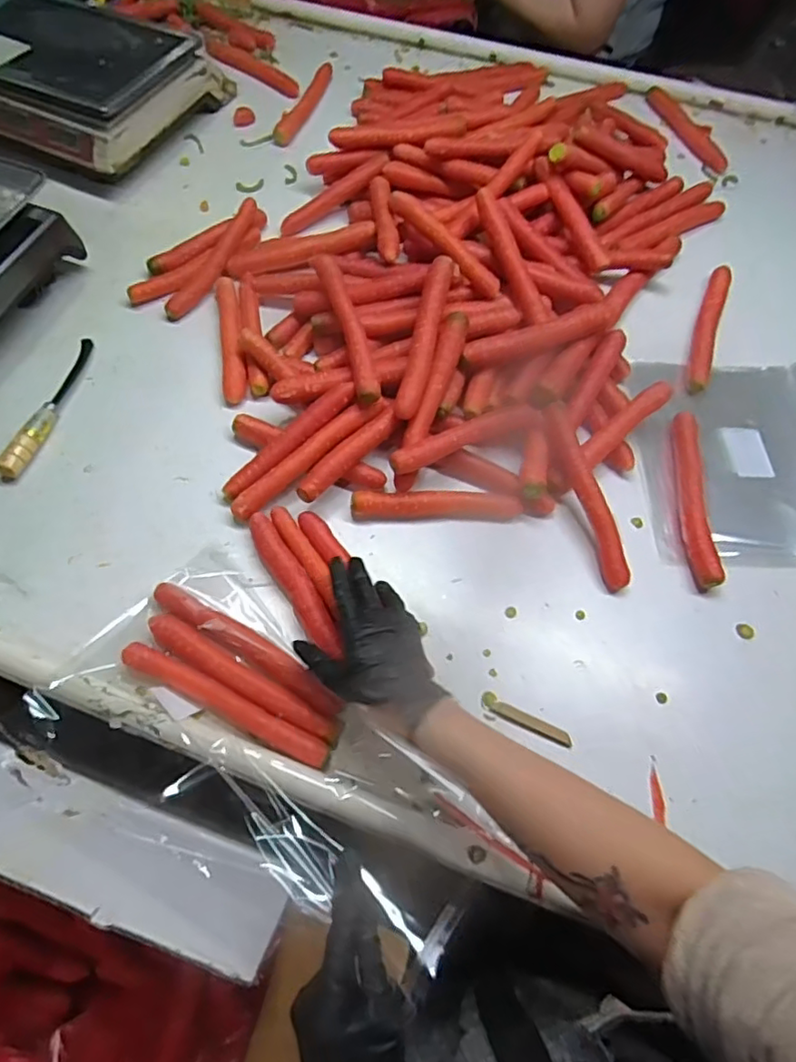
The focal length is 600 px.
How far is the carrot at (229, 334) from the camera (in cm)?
70.5
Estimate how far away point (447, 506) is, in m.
0.601
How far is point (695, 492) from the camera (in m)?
0.614
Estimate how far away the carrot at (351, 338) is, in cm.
64.5
